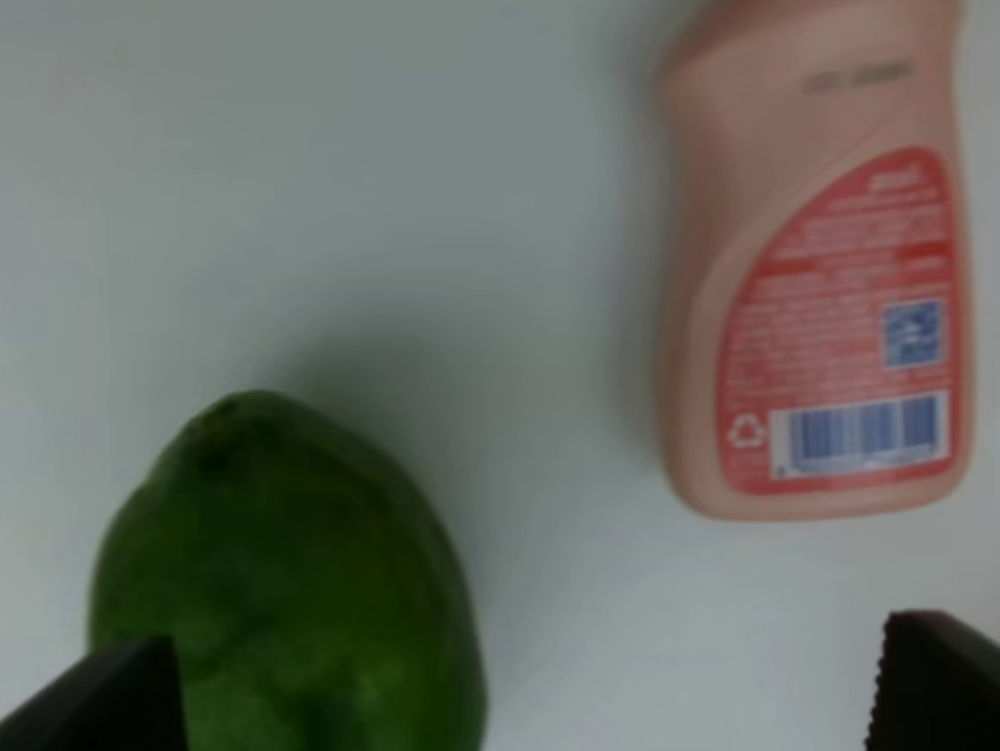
A caption banner slides in from one edge of the photo. From which edge, top or bottom, must it come to cover the green fruit seen at (278, 548) before the bottle seen at (820, 386)?
bottom

With columns numbered from the right edge, is the column shift that would bring the green fruit seen at (278, 548) to the centre negative or positive?
negative

If the bottle seen at (820, 386) is tapped gently on its right side as the camera sees it, so it shifts a bit, are the green fruit seen at (278, 548) and the bottle seen at (820, 386) closer together or further apart afterwards?
closer together

Which side edge of the image is the bottle seen at (820, 386) not close to, left or right?
left

